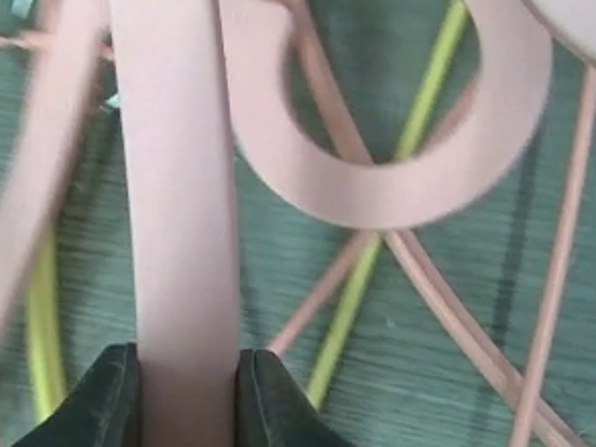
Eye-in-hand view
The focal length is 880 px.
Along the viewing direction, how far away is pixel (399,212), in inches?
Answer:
8.6 inches.
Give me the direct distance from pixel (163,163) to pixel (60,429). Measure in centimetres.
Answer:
4.3 centimetres.
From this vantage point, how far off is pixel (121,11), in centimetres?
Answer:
12.2 centimetres.
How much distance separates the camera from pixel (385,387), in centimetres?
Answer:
25.8 centimetres.
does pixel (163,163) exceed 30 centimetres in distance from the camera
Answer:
No.
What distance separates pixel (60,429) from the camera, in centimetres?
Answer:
9.9 centimetres.
